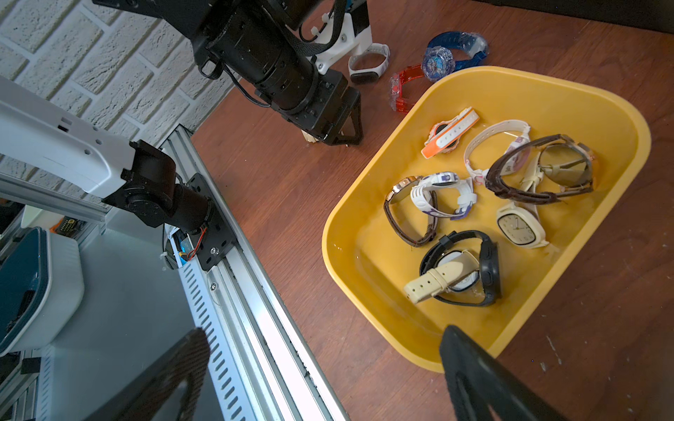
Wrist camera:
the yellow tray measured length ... 241 mm.
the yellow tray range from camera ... 272 mm.
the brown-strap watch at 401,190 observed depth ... 259 mm.
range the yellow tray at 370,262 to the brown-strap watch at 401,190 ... 83 mm.
